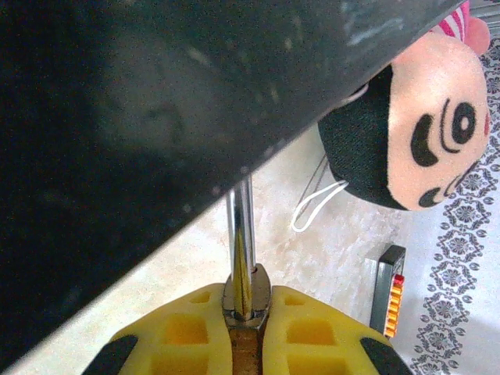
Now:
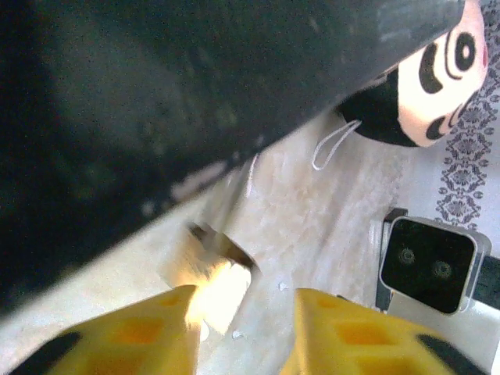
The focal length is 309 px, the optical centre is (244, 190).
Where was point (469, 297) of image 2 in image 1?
out of view
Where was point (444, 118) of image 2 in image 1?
[439, 189]
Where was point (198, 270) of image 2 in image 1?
hidden
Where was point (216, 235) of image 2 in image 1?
hidden
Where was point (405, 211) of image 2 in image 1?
[402, 250]
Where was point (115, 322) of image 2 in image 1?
on the gripper
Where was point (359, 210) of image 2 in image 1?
[351, 253]
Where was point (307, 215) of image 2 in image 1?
[289, 268]
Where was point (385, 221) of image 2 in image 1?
[380, 261]
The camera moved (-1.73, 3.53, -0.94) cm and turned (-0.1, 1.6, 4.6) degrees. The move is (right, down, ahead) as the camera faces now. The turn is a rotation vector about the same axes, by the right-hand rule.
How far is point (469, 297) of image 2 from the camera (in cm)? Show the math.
In image 1: out of view, so can't triangulate
Depth ~ 14.6 cm
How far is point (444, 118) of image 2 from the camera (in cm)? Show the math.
In image 1: (439, 189)
Lens distortion: small
With the camera's turn undone = (439, 189) rotated by (0.1, -1.6, -4.6) degrees = (426, 173)
Shift in y = 173 - 118 = 55 px
Pixels from centre = 173 - 190 = -17 px
Depth = (focal length * move down - pixels from centre * move ahead) / shift = (309 * 3.53 - (-17) * (-0.94)) / 55 = (1090.77 - 15.98) / 55 = 1074.79 / 55 = 19.5 cm
